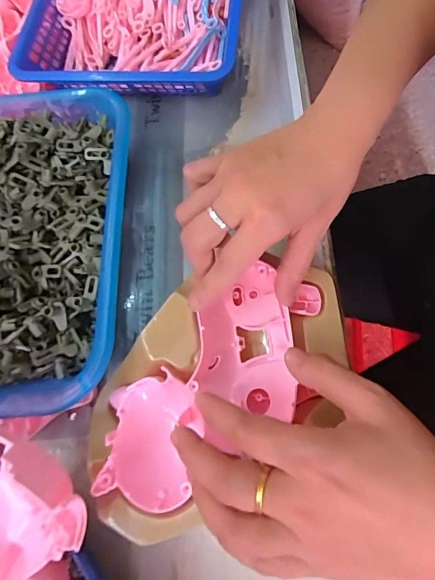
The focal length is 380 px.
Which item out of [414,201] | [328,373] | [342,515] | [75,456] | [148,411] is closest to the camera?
[342,515]

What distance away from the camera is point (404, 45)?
0.23m

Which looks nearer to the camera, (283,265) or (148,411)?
(283,265)

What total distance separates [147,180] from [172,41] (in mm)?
149

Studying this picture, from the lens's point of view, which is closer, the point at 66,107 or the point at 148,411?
the point at 148,411

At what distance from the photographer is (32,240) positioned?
0.34 m

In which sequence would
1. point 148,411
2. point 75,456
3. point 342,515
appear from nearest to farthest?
point 342,515 < point 148,411 < point 75,456

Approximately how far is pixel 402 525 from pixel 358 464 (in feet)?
0.10

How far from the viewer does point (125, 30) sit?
0.36m

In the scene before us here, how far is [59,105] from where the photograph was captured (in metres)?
0.34

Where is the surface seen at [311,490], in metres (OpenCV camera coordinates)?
(0.049, 0.091, 0.212)

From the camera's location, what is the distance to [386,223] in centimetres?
46.8

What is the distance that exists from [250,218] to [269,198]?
0.054ft

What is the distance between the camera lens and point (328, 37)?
1019mm

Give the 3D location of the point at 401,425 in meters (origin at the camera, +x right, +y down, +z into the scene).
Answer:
(0.099, 0.066, 0.214)

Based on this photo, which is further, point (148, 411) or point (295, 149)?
point (148, 411)

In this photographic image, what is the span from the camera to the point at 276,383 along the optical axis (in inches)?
11.10

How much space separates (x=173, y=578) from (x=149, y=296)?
187 mm

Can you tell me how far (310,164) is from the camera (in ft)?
0.71

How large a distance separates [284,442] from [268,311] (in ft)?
0.30

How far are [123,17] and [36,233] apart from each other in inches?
9.36

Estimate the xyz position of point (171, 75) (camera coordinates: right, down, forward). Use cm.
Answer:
(-4.1, -19.1, 30.7)

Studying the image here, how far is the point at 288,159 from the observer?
216 millimetres
